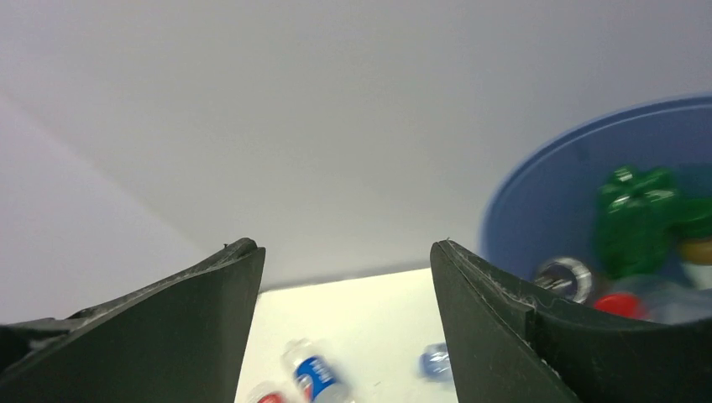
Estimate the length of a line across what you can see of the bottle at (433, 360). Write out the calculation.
True size ≈ 5.0 cm
Endpoints: (431, 344), (437, 380)
Size in pixels = √((437 - 431)² + (380 - 344)²) = 36 px
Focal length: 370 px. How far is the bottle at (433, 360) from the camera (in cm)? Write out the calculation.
Distance from the camera = focal length · true size / size in pixels = 370 · 5.0 / 36 = 51.4 cm
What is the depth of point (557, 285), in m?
0.339
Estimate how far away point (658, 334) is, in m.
0.042
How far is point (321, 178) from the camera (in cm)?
61.3
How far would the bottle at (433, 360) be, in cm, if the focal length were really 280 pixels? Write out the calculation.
Distance from the camera = focal length · true size / size in pixels = 280 · 5.0 / 36 = 38.9 cm
